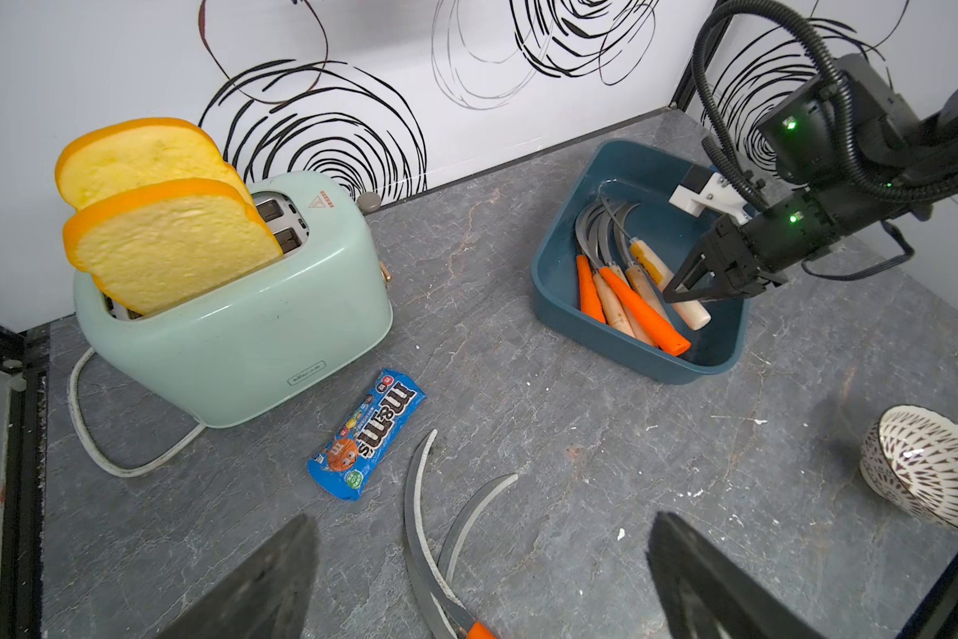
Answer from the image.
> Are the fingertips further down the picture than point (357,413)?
Yes.
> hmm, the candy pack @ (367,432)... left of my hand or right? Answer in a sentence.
With respect to the fingers, the candy pack @ (367,432) is located on the left.
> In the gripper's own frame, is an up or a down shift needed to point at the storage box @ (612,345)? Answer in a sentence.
For pointing at the storage box @ (612,345), the required vertical shift in the tool frame is down.
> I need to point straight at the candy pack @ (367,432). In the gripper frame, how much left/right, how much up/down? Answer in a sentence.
The sideways and vertical offset from the gripper's axis to the candy pack @ (367,432) is 12.0 cm to the left and 17.9 cm down.
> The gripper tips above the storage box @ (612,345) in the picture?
No.
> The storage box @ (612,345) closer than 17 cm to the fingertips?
No.
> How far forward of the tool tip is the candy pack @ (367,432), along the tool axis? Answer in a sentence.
The fingertips would draw even with the candy pack @ (367,432) after a forward move of 22.5 cm.
